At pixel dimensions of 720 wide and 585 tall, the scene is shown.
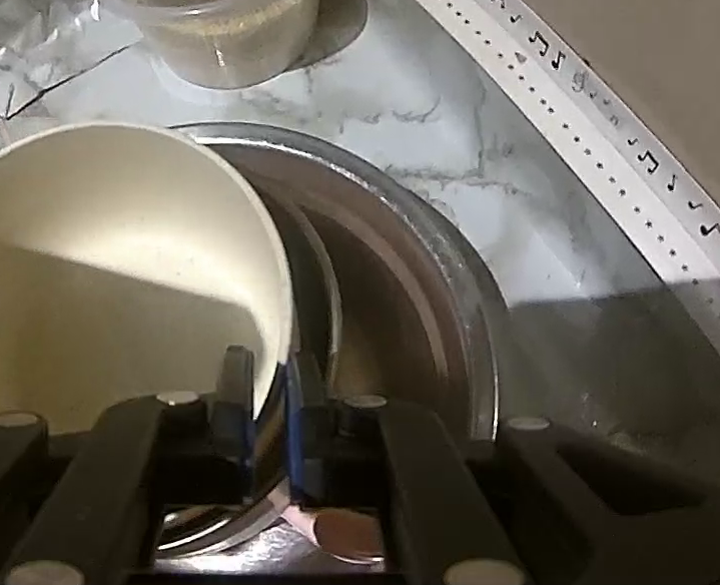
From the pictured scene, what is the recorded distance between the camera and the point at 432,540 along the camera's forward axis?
0.224 feet

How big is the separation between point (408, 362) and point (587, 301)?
8.7 cm

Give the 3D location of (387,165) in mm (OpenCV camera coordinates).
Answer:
(12, -53, 313)

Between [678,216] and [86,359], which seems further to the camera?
[678,216]

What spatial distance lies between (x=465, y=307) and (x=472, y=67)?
101mm

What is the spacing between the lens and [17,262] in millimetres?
192

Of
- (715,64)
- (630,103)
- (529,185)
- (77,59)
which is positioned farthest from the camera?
(77,59)

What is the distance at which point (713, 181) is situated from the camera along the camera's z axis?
8.27 inches

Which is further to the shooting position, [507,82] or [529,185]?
[529,185]

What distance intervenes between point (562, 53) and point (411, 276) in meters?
0.094

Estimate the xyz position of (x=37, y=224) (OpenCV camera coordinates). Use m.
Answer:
(-0.088, -0.017, 0.191)

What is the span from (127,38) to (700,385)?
30.9cm

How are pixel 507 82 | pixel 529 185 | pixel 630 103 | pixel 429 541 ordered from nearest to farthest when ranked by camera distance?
pixel 429 541
pixel 630 103
pixel 507 82
pixel 529 185

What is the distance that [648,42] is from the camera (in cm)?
20.0

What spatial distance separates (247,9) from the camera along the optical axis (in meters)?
0.276

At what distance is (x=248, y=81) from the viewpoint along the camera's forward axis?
0.332 metres

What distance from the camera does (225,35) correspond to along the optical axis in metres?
0.299

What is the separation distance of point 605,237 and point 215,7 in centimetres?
16.9

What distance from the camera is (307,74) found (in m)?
0.335

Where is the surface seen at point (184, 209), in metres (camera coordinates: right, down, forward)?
(-0.045, -0.021, 0.189)

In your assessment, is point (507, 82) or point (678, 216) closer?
point (678, 216)

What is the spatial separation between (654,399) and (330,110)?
18.5cm

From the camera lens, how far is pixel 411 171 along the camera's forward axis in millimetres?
311
